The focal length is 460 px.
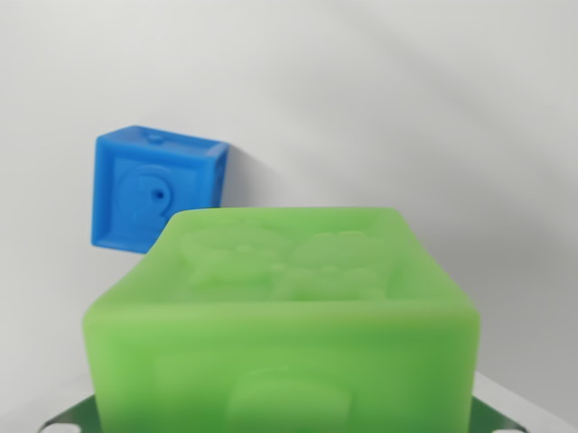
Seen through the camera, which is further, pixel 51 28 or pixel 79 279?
pixel 79 279

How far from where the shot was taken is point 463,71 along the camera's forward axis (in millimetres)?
248

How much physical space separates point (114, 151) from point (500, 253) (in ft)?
0.732

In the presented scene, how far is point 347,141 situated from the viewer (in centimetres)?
25.8

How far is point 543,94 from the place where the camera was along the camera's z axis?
0.822 feet

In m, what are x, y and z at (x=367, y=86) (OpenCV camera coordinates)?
(0.039, -0.072, 0.250)

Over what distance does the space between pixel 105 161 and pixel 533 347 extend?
0.905ft

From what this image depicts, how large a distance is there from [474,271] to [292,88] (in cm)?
15.5

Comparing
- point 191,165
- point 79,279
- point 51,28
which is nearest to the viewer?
point 191,165

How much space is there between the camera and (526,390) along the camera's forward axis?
0.303 m

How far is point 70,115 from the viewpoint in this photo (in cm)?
25.5

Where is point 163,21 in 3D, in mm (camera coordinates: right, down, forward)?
(-69, -103, 241)

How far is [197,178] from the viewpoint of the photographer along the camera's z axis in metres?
0.213

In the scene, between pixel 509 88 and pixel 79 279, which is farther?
pixel 79 279

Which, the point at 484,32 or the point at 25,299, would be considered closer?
the point at 484,32

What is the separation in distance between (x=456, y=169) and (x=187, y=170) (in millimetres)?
151

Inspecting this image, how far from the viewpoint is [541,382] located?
30.1 centimetres

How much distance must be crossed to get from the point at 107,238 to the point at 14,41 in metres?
0.121

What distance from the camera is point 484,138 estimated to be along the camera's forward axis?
25.7 cm

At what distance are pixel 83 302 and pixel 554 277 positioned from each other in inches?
11.43

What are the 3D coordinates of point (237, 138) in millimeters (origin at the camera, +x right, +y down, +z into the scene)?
(-33, -45, 258)

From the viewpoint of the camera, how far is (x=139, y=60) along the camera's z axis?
9.70 inches

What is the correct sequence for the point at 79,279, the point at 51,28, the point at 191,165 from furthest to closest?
1. the point at 79,279
2. the point at 51,28
3. the point at 191,165
